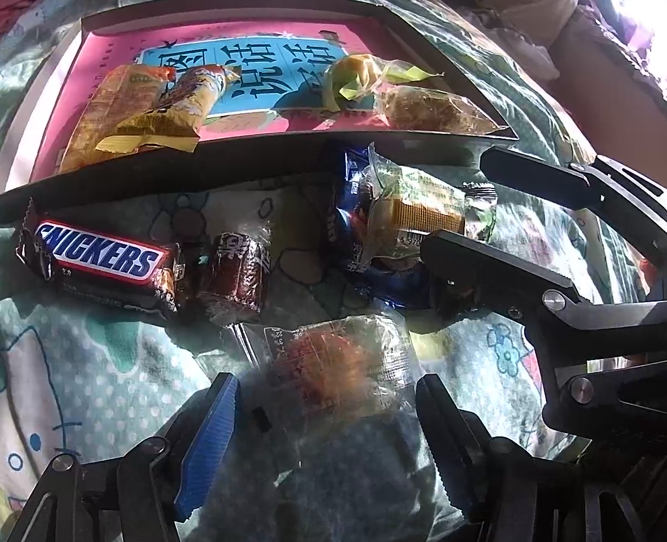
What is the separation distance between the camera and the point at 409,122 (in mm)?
168

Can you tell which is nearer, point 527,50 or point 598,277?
point 598,277

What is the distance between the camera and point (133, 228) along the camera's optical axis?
12.3 cm

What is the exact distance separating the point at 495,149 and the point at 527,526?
5.91 inches

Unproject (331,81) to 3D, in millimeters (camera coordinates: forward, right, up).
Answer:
(180, -1, 115)

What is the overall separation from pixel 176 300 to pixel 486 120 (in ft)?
0.612

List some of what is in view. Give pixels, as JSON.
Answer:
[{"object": "bed", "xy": [40, 383]}, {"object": "clear-wrapped pastry", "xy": [338, 361]}]

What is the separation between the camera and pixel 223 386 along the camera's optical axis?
0.101 m

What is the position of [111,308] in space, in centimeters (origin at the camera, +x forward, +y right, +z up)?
(11.2, -8.8, -1.3)

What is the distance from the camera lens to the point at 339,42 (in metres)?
0.250

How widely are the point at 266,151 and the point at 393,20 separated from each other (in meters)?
0.260

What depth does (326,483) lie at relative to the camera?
0.112 metres

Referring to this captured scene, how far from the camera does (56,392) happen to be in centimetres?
8.9

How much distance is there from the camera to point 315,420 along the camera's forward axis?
10.9 cm

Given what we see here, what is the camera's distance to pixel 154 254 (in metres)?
0.120

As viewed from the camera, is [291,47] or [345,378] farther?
[291,47]

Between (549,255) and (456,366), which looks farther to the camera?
(549,255)

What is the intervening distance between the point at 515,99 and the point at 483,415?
12.62 inches
